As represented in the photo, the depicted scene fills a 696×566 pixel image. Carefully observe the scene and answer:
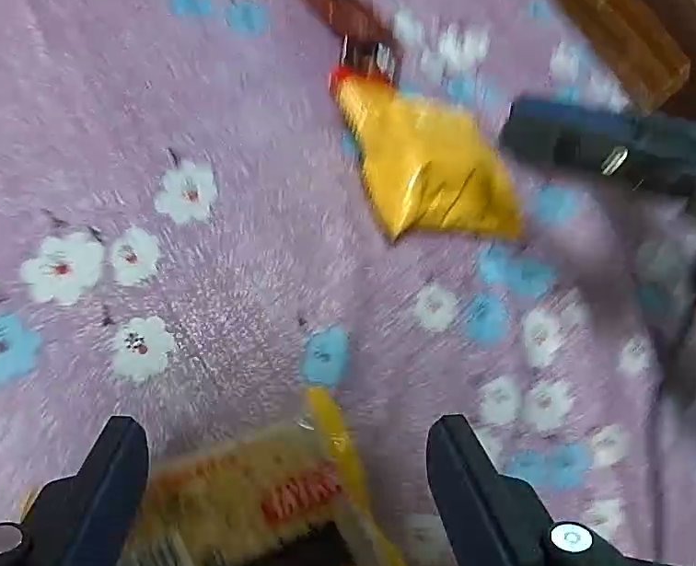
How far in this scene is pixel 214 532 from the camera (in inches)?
4.58

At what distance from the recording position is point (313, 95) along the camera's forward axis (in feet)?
0.784

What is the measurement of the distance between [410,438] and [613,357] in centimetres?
13.7

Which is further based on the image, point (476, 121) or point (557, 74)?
point (557, 74)

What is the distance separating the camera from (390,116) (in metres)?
0.229

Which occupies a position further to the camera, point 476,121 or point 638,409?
point 476,121

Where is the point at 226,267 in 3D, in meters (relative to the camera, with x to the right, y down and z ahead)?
(-0.039, -0.005, 0.180)

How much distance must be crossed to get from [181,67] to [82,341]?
12.1 cm

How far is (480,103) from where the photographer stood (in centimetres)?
29.8

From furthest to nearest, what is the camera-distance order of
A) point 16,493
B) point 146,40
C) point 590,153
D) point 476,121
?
point 476,121, point 146,40, point 590,153, point 16,493

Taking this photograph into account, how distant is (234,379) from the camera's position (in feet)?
0.540

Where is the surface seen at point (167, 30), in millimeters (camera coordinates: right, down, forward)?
(-74, -107, 214)

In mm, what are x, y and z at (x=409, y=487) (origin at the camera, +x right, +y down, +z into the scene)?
(21, 67, 178)

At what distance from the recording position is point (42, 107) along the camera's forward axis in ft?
0.559

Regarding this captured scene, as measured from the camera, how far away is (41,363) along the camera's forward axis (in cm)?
13.7

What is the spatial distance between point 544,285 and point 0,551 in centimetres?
24.2

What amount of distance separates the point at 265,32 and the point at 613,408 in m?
0.241

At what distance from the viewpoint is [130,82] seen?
0.194 m

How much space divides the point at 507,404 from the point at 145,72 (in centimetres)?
19.2

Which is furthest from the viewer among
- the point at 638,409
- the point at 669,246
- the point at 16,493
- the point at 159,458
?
the point at 669,246

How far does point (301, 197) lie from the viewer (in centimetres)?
20.9

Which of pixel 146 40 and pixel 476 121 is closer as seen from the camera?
pixel 146 40

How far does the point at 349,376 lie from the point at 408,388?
0.077ft
